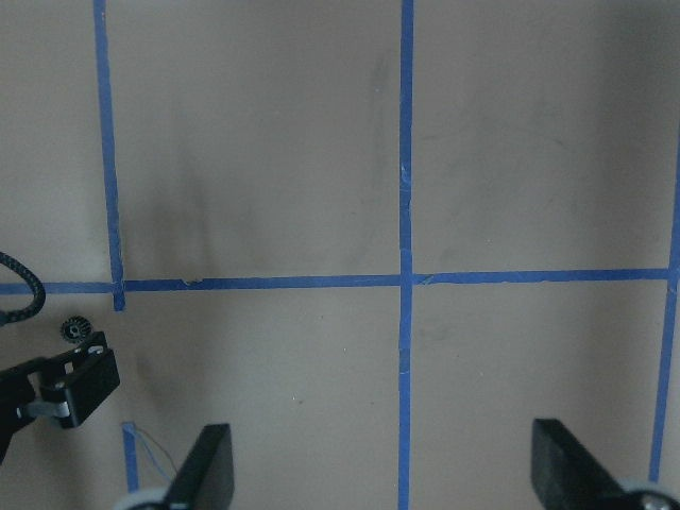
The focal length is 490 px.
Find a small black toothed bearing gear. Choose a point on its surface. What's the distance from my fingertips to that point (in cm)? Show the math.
Where the fingertips would meet: at (378, 432), depth ~ 16.0 cm
Small black toothed bearing gear: at (77, 328), depth ~ 42.2 cm
Forward = object depth - fingertip depth = 42.2 - 16.0 = 26.2 cm
Right of the fingertips ~ -23.9 cm
Down from the fingertips ~ 0.6 cm
Total distance = sqrt(forward**2 + right**2 + down**2) = sqrt(26.2**2 + (-23.9)**2 + 0.6**2) = 35.5 cm
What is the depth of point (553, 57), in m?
0.404
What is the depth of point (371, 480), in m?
0.455
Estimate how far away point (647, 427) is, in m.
0.457
